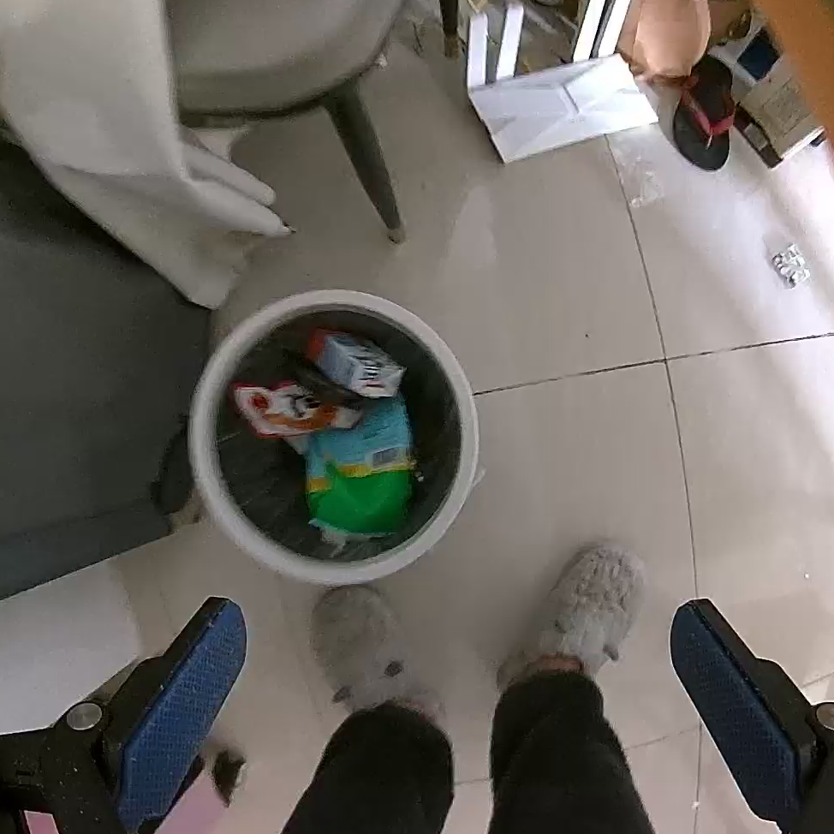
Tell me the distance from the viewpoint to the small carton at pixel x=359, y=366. 44.8 cm
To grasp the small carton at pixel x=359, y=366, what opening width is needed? 4.8 cm
